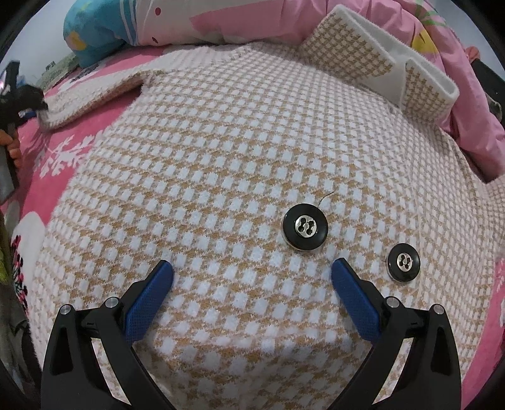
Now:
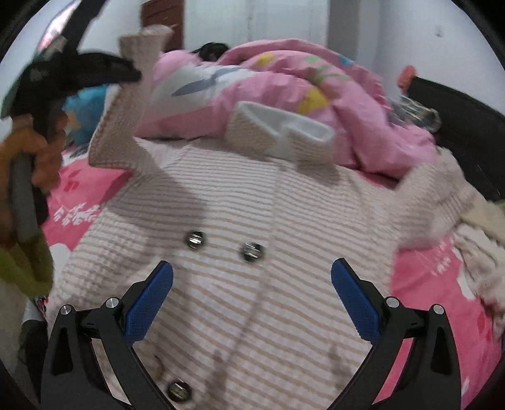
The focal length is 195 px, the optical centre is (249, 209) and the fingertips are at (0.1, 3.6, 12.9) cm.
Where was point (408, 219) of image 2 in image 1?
[500, 227]
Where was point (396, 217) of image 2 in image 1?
[491, 219]
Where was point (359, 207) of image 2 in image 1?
[467, 193]
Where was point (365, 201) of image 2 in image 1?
[472, 189]
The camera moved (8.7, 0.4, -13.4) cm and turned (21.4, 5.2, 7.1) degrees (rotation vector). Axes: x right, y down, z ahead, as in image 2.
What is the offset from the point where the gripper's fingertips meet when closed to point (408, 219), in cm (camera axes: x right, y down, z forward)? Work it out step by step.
Same point in image 1: (500, 227)
Lens distortion: too large to triangulate
Estimated depth ≈ 23.1 cm
Right of the camera ≈ 25.0 cm
Down from the camera ≈ 1.5 cm
From the fingertips = (right, down, depth) − fingertips = (25.0, 1.5, 23.1) − (0.1, 3.6, 12.9) = (24.9, -2.1, 10.2) cm
Between the fingers? no
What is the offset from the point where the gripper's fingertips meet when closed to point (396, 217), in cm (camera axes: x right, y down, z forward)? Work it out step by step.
Same point in image 1: (491, 219)
Lens distortion: too large to triangulate
Estimated depth ≈ 24.5 cm
Right of the camera ≈ 23.4 cm
Down from the camera ≈ 1.3 cm
From the fingertips = (right, down, depth) − fingertips = (23.4, 1.3, 24.5) − (0.1, 3.6, 12.9) = (23.3, -2.3, 11.6) cm
Between the fingers? no
